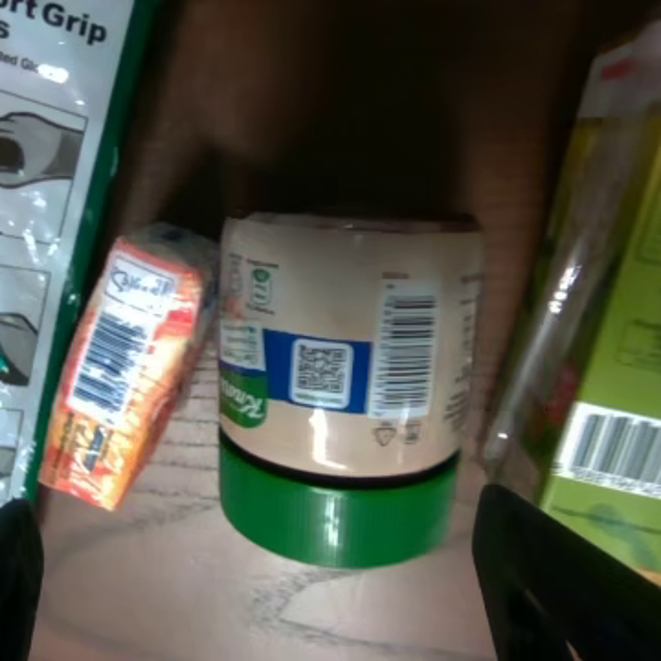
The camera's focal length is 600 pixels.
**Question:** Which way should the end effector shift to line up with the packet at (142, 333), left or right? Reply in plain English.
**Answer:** Left!

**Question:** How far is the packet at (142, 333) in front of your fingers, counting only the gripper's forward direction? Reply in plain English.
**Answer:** 6.9 cm in the pointing direction.

